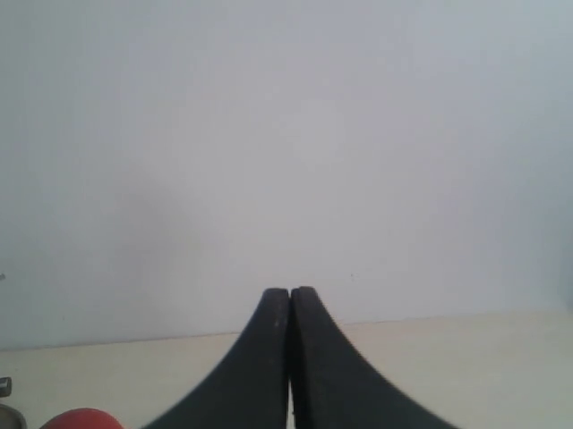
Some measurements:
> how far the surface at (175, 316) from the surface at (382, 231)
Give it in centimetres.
35.3
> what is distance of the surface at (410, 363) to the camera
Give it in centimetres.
59.0
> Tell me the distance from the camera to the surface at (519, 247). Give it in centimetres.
68.5
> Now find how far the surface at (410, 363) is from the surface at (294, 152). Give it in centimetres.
33.0
